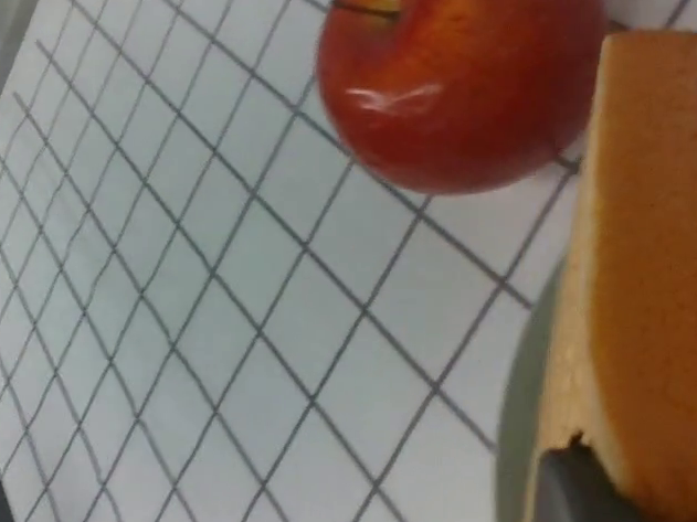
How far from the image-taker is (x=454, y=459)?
12.29 inches

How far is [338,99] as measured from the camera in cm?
29.0

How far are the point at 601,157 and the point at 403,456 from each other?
19.4cm

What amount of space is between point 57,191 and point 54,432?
5.82 inches

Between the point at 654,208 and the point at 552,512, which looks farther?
the point at 654,208

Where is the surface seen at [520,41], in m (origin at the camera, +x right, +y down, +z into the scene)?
(0.044, -0.057, 0.265)

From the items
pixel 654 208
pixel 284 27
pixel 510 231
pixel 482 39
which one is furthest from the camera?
pixel 284 27

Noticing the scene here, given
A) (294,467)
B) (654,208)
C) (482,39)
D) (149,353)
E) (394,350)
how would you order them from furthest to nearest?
(149,353) > (294,467) > (394,350) > (482,39) > (654,208)

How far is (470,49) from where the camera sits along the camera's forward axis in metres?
0.26

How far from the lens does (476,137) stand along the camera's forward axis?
279mm

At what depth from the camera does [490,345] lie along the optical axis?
0.31 meters

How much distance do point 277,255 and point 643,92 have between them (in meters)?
0.25

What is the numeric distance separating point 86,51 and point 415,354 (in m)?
0.36

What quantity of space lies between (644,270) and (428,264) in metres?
0.21

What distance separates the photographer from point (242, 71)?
0.46 m

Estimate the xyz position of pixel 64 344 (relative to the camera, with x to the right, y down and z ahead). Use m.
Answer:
(-0.157, 0.046, 0.542)

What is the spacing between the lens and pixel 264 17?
17.75 inches

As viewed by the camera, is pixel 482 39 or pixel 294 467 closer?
pixel 482 39

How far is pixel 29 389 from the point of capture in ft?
1.85

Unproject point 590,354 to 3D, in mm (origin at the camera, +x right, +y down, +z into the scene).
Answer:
(28, 11, 119)

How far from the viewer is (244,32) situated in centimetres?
46.0

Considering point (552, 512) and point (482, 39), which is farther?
point (482, 39)

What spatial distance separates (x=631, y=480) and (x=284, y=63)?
0.35 meters
